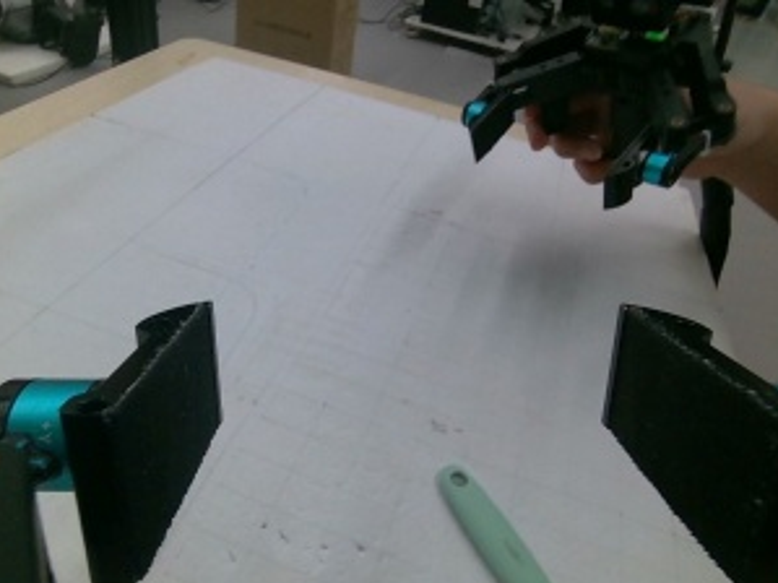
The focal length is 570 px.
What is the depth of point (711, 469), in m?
0.078
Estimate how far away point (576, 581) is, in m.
0.227
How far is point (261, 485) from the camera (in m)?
0.239
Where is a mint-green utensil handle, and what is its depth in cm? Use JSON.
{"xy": [503, 550], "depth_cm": 22.5}
